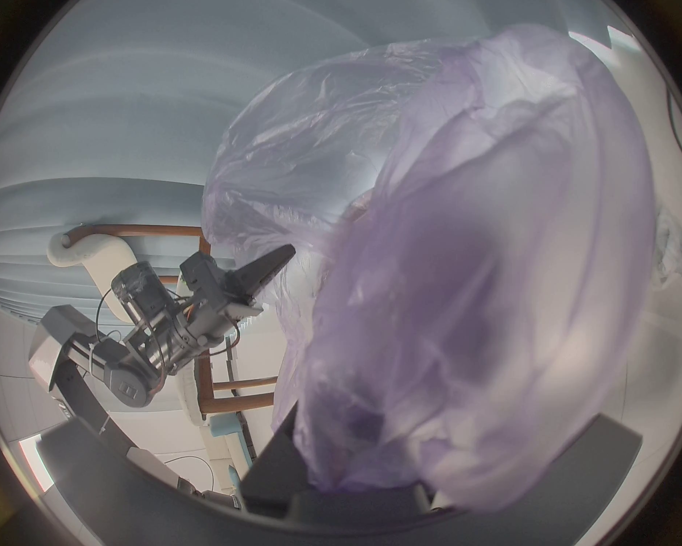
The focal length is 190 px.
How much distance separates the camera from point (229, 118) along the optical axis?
8.65 inches

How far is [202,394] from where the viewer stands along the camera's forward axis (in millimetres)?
253

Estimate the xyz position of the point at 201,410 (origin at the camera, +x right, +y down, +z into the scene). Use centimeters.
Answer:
(-24.2, 23.9, 23.5)

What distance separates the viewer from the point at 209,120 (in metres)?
0.204

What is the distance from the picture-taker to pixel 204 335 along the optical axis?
7.10 inches

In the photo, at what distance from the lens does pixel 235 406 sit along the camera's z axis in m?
0.271

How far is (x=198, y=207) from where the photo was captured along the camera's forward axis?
330 millimetres

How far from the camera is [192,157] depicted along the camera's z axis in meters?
0.216

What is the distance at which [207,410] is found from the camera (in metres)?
0.242

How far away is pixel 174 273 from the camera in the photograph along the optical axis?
1.695ft

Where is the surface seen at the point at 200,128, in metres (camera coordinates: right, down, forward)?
(-0.217, -0.222, 0.202)
